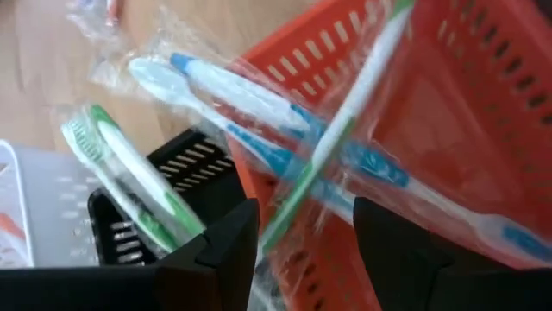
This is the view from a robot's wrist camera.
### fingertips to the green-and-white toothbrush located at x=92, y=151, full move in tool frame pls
0.109 metres left / 0.008 metres up / 0.043 metres forward

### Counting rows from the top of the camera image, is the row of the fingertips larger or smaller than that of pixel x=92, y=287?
Smaller

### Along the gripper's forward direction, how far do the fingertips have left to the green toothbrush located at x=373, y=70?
About 0.022 metres

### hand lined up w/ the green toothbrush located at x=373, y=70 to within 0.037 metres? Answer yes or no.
No

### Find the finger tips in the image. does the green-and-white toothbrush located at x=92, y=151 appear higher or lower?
Higher

